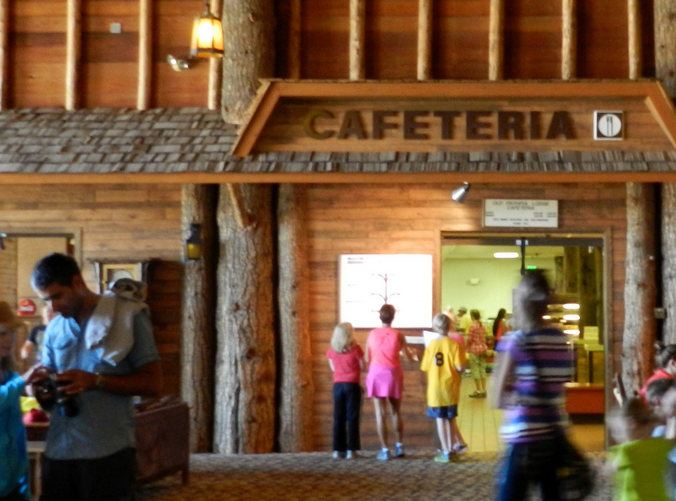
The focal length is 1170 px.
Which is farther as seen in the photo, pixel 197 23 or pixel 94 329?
pixel 197 23

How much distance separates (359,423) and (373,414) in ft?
1.55

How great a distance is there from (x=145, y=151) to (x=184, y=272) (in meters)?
1.64

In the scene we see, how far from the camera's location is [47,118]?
524 inches

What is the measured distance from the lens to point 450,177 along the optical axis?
11.6 metres

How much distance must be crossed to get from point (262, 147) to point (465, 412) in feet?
23.3

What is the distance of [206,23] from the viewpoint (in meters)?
11.7

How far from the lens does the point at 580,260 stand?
1890cm

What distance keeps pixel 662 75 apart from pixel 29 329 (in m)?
8.01

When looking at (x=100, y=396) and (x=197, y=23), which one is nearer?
(x=100, y=396)

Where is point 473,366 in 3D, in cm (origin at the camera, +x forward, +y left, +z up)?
(2039, -238, -203)

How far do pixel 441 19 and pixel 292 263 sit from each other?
10.7 ft

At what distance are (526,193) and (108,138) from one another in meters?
4.57

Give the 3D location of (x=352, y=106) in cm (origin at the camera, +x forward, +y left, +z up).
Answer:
(1208, -16, 147)

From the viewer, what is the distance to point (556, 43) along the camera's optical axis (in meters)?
13.1

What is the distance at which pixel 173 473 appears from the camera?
1064cm

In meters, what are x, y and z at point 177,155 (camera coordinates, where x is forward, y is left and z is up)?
(12.19, 1.62, 0.97)

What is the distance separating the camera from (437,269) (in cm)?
1316

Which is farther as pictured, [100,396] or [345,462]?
[345,462]

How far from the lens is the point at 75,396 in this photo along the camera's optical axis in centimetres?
493

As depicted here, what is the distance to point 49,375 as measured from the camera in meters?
4.91
